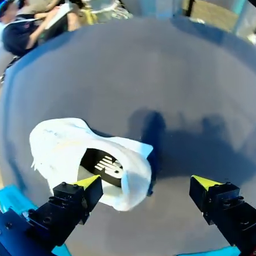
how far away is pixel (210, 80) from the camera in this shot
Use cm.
about 19.0 cm
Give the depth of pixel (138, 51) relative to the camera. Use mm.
about 227 mm
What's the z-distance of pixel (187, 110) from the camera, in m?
about 0.202 m
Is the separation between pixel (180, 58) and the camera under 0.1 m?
no
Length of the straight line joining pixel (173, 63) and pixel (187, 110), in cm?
about 10.0 cm
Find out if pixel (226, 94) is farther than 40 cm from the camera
no
